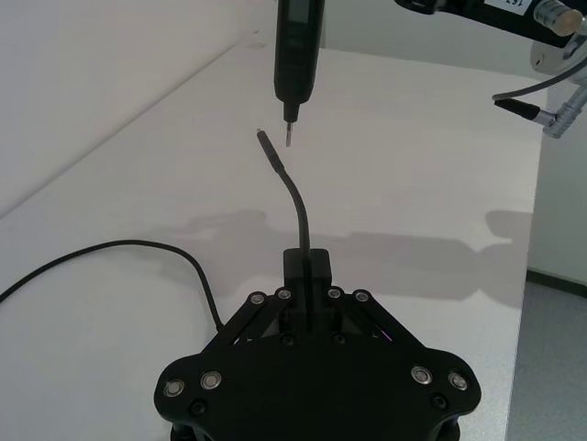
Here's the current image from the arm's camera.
Pixel (227, 423) has a depth from the camera of 3.5 in.
Seen from the camera, pixel (108, 263) lies at a depth of 13.1 in.
Checking pixel (101, 69) against pixel (451, 265), the one with less depth is pixel (451, 265).
Depth comparison of pixel (386, 126) and pixel (188, 330): the farther is pixel (386, 126).
The distance from the camera to pixel (193, 163) comes out to 17.3 in.
From pixel (101, 69) to pixel (188, 330) it is 14.2 in.
The straight-line distance between pixel (386, 126) and pixel (227, 423) is 17.9 in.
